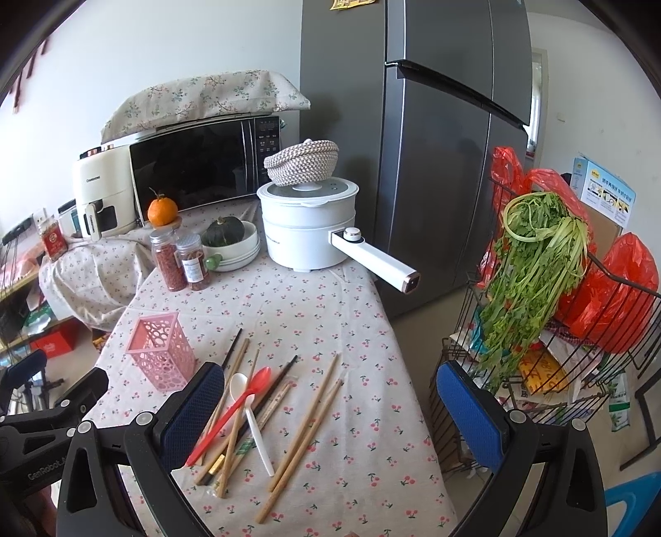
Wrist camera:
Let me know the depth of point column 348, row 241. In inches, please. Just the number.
19.5
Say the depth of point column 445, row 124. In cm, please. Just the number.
51.9
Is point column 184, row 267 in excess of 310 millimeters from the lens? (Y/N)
Y
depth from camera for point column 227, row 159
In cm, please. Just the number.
60.9
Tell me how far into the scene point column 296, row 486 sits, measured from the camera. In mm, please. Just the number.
229
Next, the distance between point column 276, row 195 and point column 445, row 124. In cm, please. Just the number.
48.1
